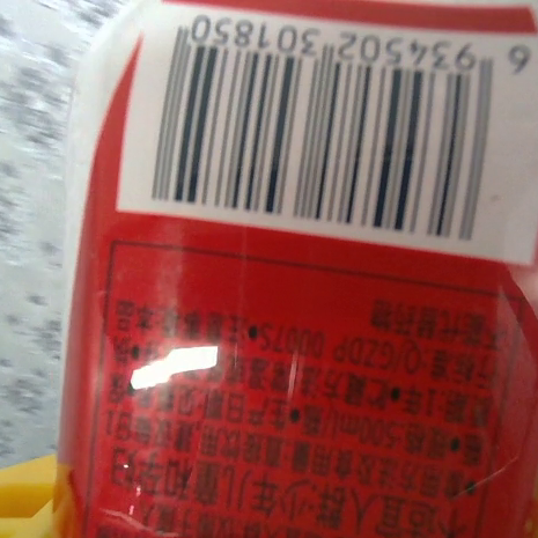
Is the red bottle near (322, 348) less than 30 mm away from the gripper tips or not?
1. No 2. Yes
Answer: 1. No
